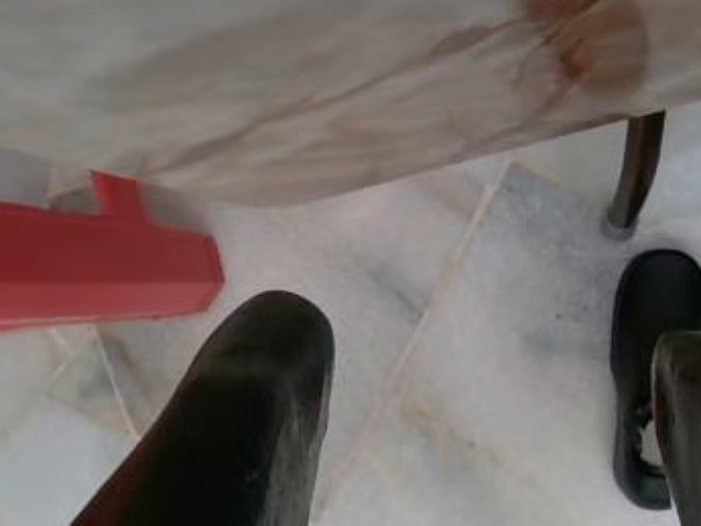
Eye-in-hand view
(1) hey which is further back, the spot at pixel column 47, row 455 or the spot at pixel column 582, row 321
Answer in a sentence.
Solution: Of the two, the spot at pixel column 47, row 455 and the spot at pixel column 582, row 321, the farther is the spot at pixel column 47, row 455.
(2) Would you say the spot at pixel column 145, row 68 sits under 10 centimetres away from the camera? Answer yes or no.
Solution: no
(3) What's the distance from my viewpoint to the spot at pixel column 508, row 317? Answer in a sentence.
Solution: From the lens, the spot at pixel column 508, row 317 is about 64.0 centimetres away.
